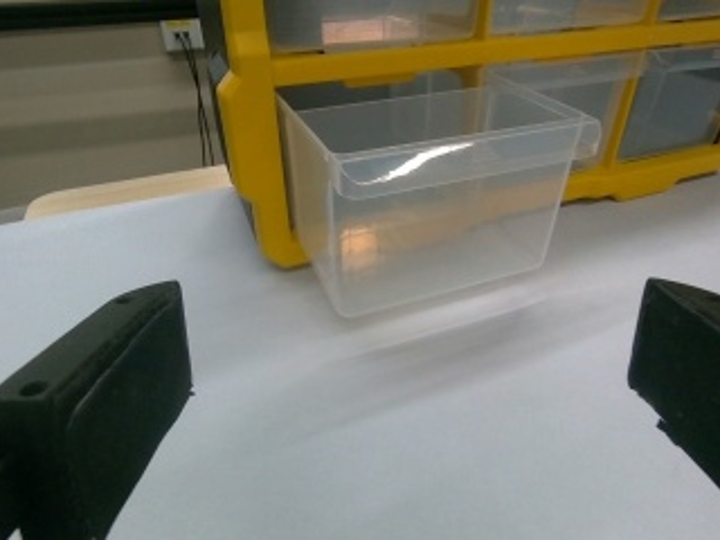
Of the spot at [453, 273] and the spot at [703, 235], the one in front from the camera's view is the spot at [453, 273].
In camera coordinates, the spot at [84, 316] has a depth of 26cm.
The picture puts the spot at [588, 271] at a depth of 29cm.
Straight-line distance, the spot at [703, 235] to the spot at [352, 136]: 24cm.
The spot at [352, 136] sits 27cm from the camera.
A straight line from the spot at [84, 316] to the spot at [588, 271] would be 29cm long.
